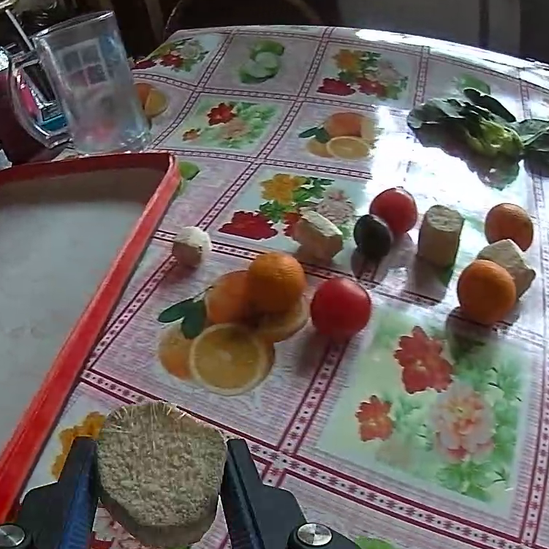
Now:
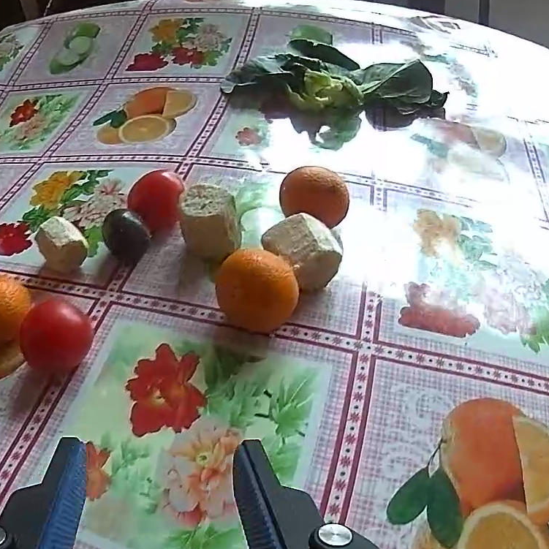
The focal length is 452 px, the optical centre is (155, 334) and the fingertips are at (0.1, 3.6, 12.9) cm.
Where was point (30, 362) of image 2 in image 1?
[319, 328]
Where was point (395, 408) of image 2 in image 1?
out of view
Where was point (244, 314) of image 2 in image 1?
[479, 310]
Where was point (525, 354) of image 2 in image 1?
out of view
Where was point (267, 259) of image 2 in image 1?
[499, 269]
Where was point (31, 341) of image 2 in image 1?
[325, 311]
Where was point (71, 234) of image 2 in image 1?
[334, 228]
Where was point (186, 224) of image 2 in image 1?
[427, 235]
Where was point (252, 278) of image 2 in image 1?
[491, 283]
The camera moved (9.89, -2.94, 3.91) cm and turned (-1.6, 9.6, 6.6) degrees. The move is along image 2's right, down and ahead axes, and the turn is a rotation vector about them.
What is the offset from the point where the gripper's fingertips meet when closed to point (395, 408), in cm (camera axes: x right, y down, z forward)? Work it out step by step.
Match in image 1: out of view, so can't triangulate
Depth: about 15.7 cm
Right of the camera: about 9.4 cm
Down from the camera: about 2.9 cm
Offset = (right, down, depth) - fingertips = (9.4, 2.9, 15.7) - (0.1, 3.6, 12.9) = (9.3, -0.7, 2.8) cm
If I closed now, would that point be between the fingertips? no
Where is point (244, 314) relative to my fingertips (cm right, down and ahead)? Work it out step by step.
Match in image 1: (479, 310)
Lens distortion: too large to triangulate
Depth: about 18.3 cm
Right of the camera = (x - centre x) * depth / focal length = (244 - 155) * 18.3 / 452 = 3.6 cm
Down from the camera = (y - centre y) * depth / focal length = (314 - 334) * 18.3 / 452 = -0.8 cm
Offset = (right, down, depth) - fingertips = (3.6, -0.8, 18.3) - (0.1, 3.6, 12.9) = (3.5, -4.4, 5.4) cm
If I closed now, would that point be between the fingertips? no
